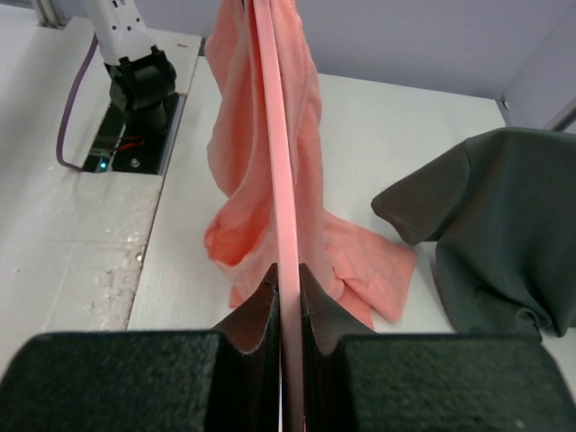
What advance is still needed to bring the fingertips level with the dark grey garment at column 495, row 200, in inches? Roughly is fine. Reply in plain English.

That'd be 8 inches.

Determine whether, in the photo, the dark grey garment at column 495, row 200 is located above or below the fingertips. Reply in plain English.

In the photo, the dark grey garment at column 495, row 200 is above the fingertips.

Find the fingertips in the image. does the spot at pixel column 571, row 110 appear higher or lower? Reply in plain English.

The spot at pixel column 571, row 110 is higher in the image.

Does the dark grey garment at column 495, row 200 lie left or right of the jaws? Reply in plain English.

It's right for the dark grey garment at column 495, row 200.

